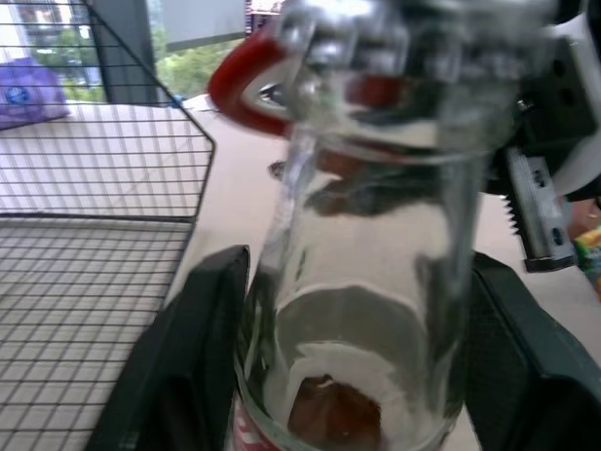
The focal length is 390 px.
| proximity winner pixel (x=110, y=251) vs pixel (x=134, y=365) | pixel (x=134, y=365) |
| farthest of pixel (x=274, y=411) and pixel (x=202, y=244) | pixel (x=202, y=244) |
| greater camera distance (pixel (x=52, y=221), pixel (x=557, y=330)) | pixel (x=52, y=221) |
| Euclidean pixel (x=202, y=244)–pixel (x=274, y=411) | 23cm |
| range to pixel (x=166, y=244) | 30cm |
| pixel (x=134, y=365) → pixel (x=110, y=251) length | 25cm |
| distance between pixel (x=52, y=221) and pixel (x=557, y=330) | 36cm |
